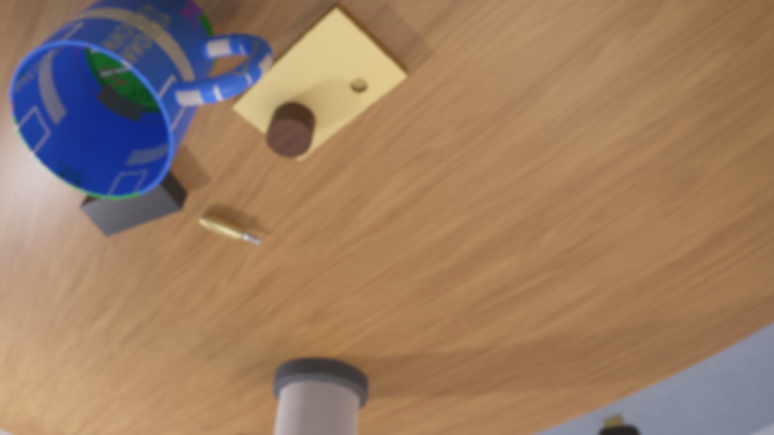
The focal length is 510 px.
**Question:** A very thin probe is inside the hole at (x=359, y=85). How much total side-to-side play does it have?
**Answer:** 9 mm.

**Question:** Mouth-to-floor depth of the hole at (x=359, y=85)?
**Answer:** 5 mm.

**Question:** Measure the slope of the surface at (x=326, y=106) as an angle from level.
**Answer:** 0 deg.

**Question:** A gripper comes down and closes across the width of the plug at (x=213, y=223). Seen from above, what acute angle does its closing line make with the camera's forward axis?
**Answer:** 32 deg.

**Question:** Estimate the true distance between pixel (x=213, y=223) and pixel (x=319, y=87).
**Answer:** 121 mm.

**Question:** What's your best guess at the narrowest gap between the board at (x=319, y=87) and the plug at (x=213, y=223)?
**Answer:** 72 mm.

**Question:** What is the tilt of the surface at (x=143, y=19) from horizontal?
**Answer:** 88 deg.

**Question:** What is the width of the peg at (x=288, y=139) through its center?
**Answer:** 23 mm.

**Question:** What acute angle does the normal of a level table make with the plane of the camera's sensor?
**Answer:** 46 deg.

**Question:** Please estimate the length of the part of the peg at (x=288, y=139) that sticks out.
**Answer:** 16 mm.

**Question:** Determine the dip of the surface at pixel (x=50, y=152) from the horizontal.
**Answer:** 89 deg.

